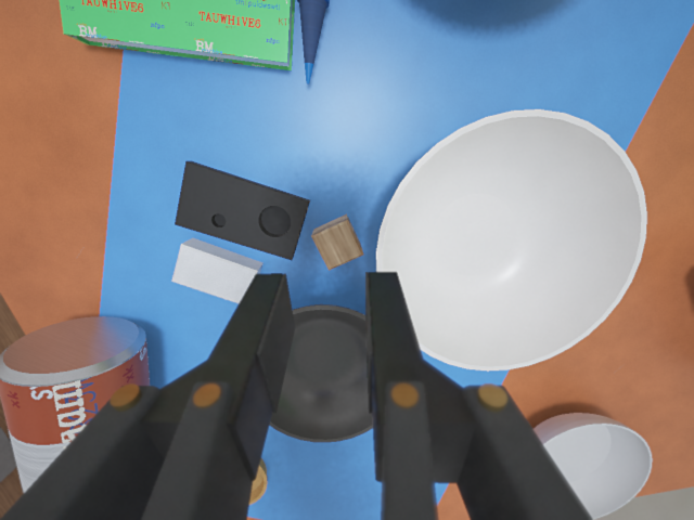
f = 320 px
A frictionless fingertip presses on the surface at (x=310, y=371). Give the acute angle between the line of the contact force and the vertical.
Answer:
0°
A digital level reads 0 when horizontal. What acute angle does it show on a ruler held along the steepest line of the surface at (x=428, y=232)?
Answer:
9°
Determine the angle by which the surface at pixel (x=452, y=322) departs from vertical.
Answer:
36°
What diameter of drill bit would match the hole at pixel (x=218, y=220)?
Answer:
1 cm
